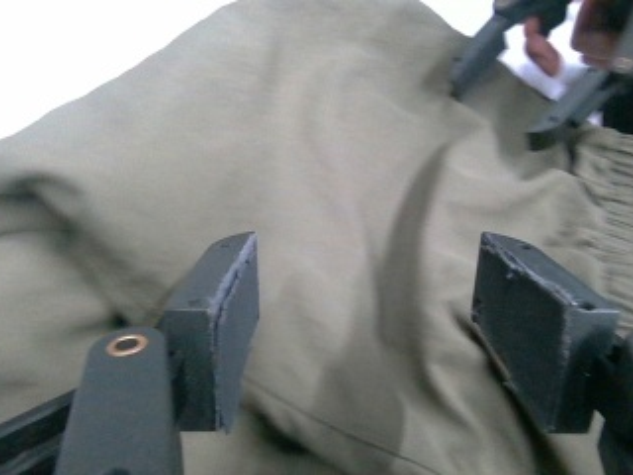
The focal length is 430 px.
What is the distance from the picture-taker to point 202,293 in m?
0.076

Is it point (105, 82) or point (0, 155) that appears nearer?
point (0, 155)

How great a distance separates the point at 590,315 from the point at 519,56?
28.1 centimetres

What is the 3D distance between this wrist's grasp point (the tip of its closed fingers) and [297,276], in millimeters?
57

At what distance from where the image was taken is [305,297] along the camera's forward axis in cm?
16.1

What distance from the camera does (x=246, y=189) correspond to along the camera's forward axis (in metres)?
0.183

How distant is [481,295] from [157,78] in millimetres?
178

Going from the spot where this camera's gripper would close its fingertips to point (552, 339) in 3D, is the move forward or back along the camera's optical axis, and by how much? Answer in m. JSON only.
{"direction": "back", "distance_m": 0.041}

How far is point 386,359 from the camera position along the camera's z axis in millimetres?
157

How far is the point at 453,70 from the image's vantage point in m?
0.220

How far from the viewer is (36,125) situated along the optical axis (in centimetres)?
17.2

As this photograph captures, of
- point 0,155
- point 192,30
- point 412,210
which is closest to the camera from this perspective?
point 0,155

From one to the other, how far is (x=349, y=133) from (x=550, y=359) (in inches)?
6.53

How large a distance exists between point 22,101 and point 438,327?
19.8cm

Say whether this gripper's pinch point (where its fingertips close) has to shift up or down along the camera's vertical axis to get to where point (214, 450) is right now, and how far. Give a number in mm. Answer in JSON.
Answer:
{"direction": "down", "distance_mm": 50}

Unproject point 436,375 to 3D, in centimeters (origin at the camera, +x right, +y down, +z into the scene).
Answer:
(4.2, 4.9, 15.0)

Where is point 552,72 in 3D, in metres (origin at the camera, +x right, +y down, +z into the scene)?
(0.149, -0.104, 0.265)

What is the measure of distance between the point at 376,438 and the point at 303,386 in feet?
0.094

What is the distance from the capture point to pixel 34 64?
0.667ft

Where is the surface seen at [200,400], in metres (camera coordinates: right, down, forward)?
(-0.020, 0.028, 0.073)

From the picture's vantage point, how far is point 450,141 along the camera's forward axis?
0.755 feet

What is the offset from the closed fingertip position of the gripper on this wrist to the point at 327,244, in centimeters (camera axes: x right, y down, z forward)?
(-0.9, -0.5, 6.6)

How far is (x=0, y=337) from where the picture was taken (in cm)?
13.4

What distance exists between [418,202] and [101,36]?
182 millimetres

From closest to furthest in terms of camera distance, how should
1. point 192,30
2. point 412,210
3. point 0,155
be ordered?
point 0,155
point 412,210
point 192,30

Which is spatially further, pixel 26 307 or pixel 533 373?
pixel 26 307
